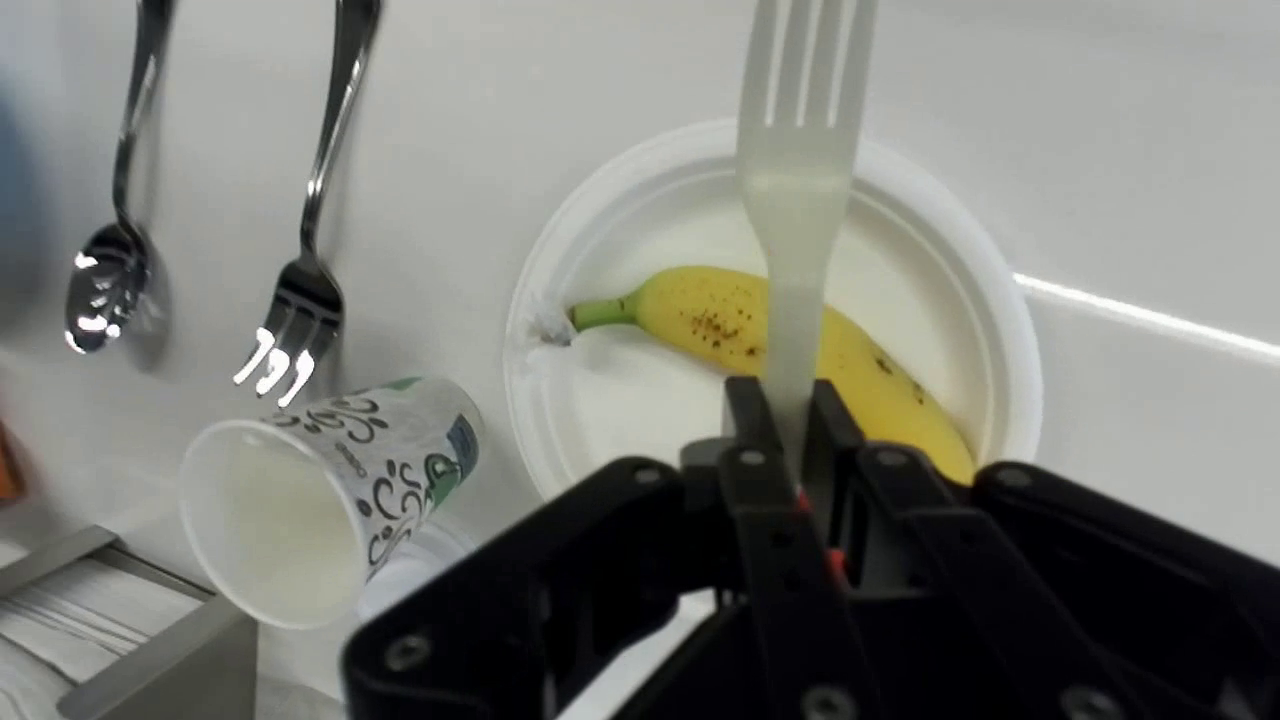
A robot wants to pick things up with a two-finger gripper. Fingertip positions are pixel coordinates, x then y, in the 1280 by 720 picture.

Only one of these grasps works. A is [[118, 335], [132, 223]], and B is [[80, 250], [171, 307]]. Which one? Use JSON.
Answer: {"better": "B", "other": "too_narrow"}

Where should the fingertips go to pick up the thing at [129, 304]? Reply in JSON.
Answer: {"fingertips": [[79, 243], [171, 319]]}

